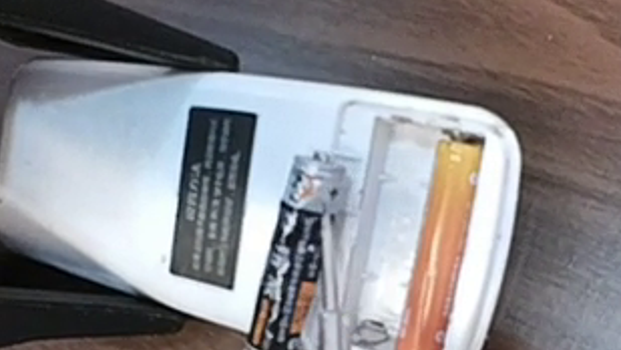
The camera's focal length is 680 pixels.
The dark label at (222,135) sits 13.7 cm from the camera.
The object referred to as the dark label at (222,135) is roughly 3.6 cm long.
